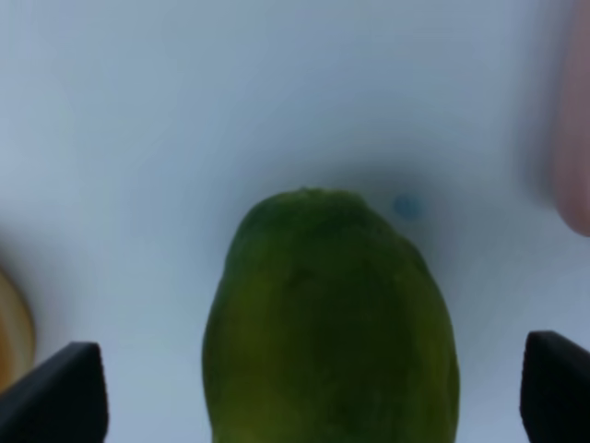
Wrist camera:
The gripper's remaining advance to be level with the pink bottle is 4.8 cm.
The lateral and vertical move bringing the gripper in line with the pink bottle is 7.1 cm right and 3.8 cm up.
